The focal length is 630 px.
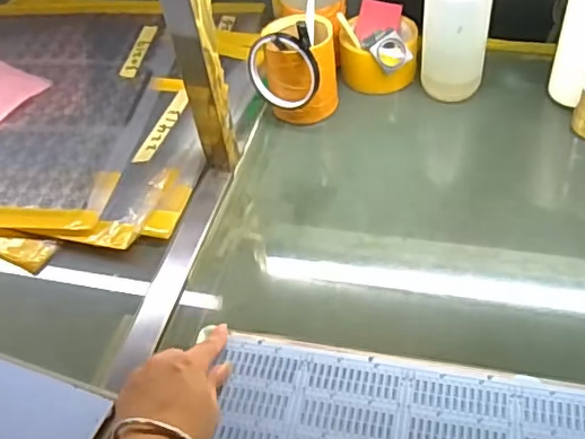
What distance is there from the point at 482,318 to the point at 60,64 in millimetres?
630

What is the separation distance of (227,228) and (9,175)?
261 millimetres

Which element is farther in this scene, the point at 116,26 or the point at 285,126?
the point at 116,26

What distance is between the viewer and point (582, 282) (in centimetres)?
57.6

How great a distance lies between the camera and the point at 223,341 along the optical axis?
54.2 centimetres

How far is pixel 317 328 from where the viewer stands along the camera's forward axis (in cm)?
59.5

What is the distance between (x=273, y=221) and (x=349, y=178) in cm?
10.1

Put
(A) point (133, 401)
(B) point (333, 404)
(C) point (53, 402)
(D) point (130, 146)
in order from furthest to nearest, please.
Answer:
(C) point (53, 402), (D) point (130, 146), (B) point (333, 404), (A) point (133, 401)

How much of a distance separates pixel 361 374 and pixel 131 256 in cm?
27.6

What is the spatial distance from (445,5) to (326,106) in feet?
0.58

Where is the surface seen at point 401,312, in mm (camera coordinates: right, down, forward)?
(102, 86, 582)

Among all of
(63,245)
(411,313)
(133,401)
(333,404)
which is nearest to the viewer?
(133,401)

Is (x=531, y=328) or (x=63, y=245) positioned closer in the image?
(x=531, y=328)

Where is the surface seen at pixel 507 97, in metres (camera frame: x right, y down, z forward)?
(0.262, -0.148, 0.757)

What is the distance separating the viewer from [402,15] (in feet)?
2.54

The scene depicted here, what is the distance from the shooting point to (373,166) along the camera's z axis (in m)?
0.72

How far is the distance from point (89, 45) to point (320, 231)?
456 millimetres

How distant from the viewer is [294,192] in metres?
0.70

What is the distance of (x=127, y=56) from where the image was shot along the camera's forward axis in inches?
33.43

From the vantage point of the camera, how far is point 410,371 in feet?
1.74

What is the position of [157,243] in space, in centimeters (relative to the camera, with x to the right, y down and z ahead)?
(-14.0, 2.5, 66.3)

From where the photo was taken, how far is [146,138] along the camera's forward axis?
0.74 meters

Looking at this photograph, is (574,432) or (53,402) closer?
(574,432)
